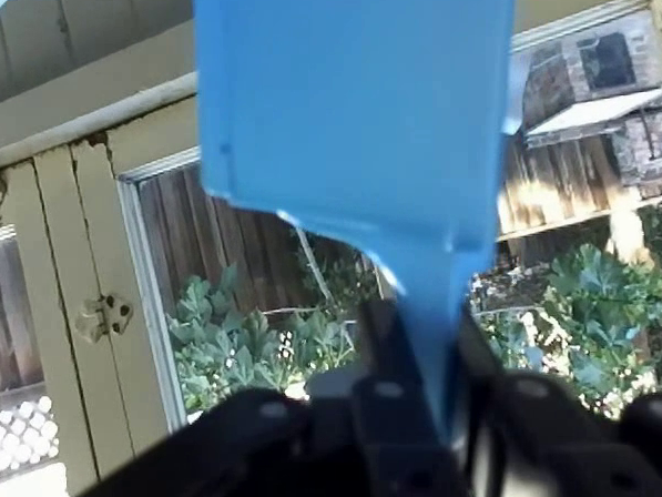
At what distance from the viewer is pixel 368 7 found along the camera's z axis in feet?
0.47

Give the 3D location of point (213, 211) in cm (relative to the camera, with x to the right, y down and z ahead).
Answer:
(-11.5, -3.6, 78.2)

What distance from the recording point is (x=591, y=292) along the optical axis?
0.67 meters

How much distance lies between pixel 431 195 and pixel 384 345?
29 mm

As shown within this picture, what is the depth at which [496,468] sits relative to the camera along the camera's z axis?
0.422ft

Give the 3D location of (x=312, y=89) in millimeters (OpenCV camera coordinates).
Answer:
(-4, -28, 146)

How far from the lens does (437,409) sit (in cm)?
14.4

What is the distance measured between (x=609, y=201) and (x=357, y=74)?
550 millimetres

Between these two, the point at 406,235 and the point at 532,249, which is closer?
the point at 406,235

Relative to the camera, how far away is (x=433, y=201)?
150 mm

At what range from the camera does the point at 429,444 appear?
106mm

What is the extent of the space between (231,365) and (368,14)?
0.66 meters

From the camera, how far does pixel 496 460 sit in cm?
12.8

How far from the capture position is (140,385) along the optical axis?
0.79 m

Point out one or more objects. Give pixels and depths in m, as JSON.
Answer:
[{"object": "translucent blue scoop", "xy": [355, 48], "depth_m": 0.144}]

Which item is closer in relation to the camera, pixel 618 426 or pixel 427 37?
pixel 618 426

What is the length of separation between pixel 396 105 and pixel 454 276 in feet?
0.11

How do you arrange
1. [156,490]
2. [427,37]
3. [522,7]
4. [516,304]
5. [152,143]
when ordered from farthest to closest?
[152,143] > [516,304] > [522,7] > [427,37] > [156,490]
